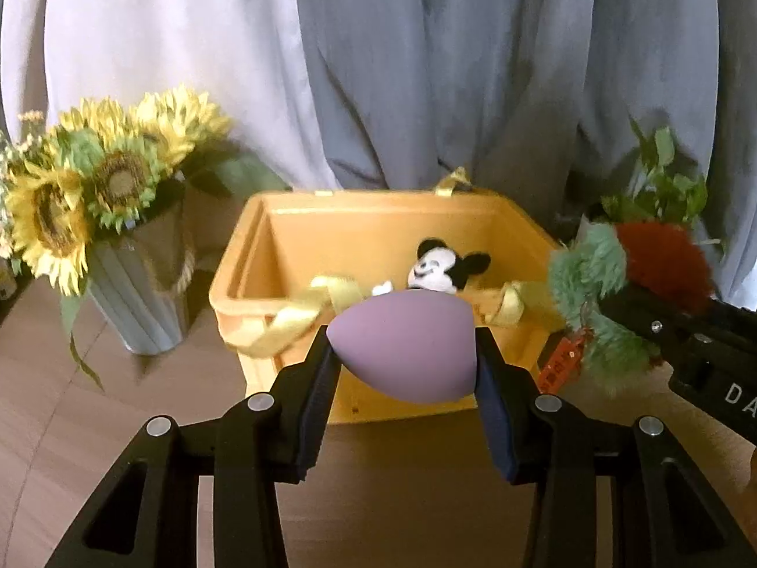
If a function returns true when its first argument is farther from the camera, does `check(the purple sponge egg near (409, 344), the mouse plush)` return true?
no

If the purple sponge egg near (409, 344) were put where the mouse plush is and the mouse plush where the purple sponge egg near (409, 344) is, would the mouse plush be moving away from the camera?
no

